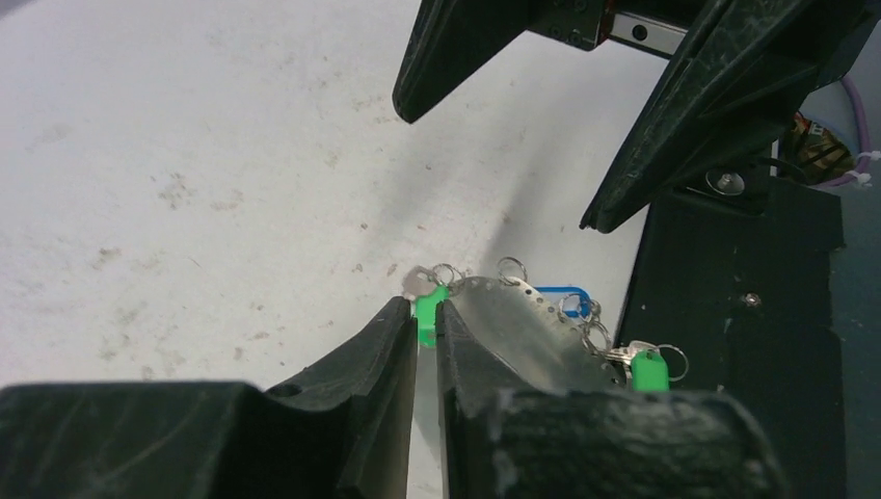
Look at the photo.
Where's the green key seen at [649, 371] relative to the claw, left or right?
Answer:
Right.
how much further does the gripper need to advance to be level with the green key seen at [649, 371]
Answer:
Around 0.040m.
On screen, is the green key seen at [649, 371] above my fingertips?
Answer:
No.
